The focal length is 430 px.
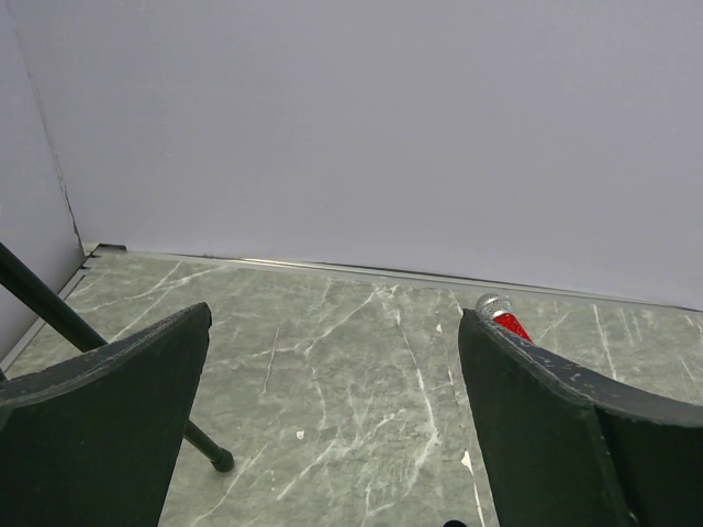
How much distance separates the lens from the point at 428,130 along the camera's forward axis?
1.891 ft

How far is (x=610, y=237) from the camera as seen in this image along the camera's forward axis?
2.197ft

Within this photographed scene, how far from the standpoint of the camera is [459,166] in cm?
60.6

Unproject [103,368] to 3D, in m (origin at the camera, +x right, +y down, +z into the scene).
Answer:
(-0.052, 0.022, 0.090)

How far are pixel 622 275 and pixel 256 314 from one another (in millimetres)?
597

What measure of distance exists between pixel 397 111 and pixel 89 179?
0.45m

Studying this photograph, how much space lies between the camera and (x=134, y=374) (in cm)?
9.9

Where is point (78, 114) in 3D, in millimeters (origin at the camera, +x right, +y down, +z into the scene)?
(-363, -203, 568)

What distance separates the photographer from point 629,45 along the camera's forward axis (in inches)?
20.07

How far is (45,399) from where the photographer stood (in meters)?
0.07

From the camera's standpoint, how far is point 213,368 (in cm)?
50.3

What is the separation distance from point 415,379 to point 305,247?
0.28 m

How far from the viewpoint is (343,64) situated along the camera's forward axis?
530 mm

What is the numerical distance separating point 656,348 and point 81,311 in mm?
806

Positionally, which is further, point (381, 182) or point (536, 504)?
point (381, 182)

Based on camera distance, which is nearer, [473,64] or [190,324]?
[190,324]

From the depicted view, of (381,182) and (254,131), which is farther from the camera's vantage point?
(381,182)
